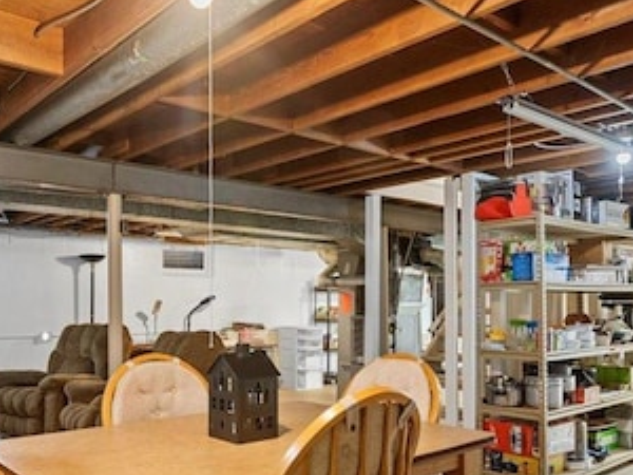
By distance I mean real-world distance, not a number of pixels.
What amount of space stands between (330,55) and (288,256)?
283 inches

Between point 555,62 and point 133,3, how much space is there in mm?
1774

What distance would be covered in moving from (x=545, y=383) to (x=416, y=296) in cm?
314

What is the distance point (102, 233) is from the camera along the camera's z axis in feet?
24.0

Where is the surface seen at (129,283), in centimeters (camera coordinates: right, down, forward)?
(-240, 60, 774)

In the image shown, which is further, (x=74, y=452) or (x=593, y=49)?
(x=593, y=49)

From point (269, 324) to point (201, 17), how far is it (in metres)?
7.73

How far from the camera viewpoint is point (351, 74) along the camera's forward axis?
332 centimetres

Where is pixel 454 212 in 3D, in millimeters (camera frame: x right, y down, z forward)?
(996, -161, 4831)

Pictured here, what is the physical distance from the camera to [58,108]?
298cm

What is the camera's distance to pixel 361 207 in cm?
595

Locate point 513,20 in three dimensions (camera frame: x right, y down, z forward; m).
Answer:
(0.74, -0.82, 2.63)

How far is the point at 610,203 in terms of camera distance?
5186 mm

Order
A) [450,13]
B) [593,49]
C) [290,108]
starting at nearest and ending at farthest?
[450,13]
[593,49]
[290,108]

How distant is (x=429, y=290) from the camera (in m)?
8.26

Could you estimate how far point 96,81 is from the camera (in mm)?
2637

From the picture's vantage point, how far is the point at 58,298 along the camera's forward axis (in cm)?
712

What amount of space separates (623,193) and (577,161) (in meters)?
1.72

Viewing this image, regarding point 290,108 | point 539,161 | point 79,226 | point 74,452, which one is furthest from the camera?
point 79,226

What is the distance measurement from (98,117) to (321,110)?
4.02ft

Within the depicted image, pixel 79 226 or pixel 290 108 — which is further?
pixel 79 226

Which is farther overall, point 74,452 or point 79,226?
point 79,226

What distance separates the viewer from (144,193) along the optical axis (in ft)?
14.0
